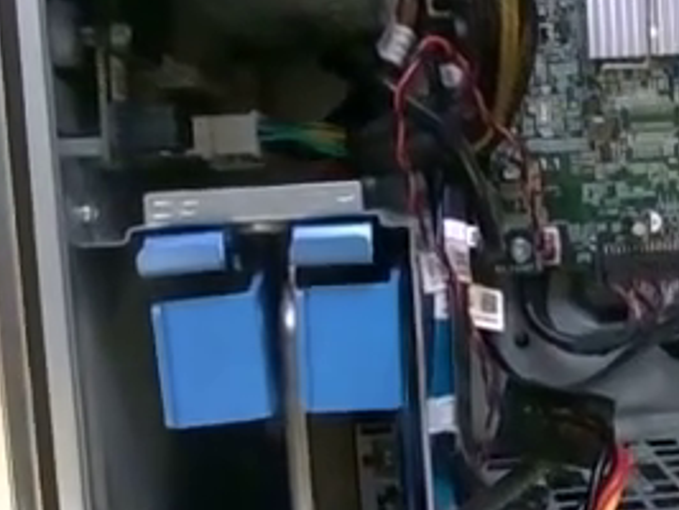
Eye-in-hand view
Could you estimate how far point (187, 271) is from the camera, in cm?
20.8
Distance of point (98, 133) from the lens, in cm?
22.7
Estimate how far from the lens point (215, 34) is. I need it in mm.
296
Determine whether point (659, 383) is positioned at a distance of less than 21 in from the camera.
Yes.
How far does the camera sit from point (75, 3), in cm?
22.3
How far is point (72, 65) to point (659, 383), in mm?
230
